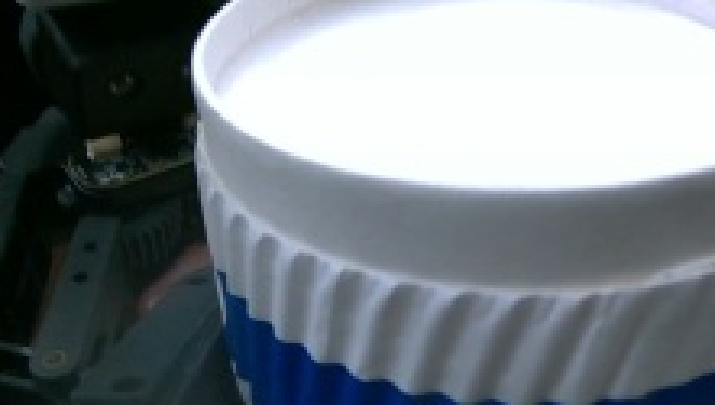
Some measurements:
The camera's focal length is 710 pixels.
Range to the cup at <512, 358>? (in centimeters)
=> 5 cm
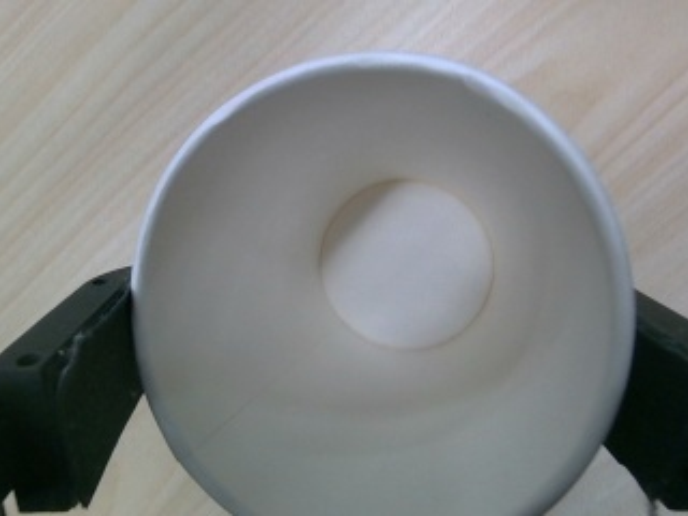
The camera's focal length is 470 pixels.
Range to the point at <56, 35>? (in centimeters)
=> 17 cm
